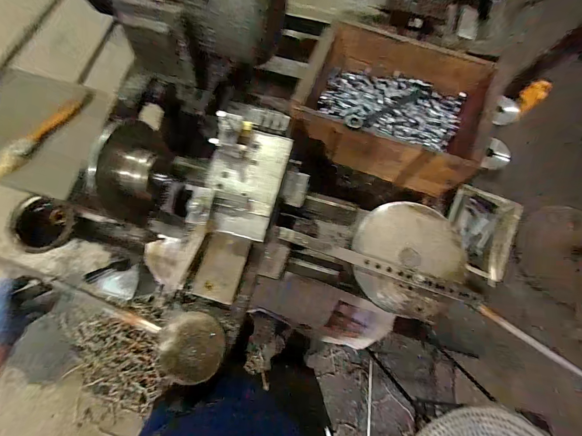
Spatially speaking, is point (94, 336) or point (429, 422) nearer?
point (429, 422)

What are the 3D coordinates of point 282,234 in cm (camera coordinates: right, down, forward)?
(-1.4, 2.8, 46.1)

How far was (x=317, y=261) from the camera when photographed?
1.591 ft

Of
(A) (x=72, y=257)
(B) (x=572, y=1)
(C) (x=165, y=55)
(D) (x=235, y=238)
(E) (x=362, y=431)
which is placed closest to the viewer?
(D) (x=235, y=238)

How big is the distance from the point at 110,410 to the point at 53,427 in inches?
8.42

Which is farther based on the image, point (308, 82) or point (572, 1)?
point (572, 1)

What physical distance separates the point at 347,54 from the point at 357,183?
0.973 ft

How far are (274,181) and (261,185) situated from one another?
0.83 inches

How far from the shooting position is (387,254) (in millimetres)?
469

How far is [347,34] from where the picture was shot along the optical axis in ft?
1.994

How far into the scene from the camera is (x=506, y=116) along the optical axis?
539mm

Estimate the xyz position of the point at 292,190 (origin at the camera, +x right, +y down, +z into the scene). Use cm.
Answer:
(0.3, -5.0, 48.8)

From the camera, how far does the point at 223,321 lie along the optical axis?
0.441 m

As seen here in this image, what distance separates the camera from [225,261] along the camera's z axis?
1.459 feet

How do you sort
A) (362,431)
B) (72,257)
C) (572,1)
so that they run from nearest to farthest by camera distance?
(572,1) < (362,431) < (72,257)

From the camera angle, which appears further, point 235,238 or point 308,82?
point 308,82

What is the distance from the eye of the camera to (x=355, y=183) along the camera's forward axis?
643mm

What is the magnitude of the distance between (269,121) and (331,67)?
0.289m

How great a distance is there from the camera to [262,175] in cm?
44.2

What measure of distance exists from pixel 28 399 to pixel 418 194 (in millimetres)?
1784

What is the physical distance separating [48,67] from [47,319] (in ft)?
4.033

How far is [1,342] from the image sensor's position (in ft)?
1.225

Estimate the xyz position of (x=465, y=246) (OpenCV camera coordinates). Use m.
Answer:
(0.373, 0.060, 0.585)
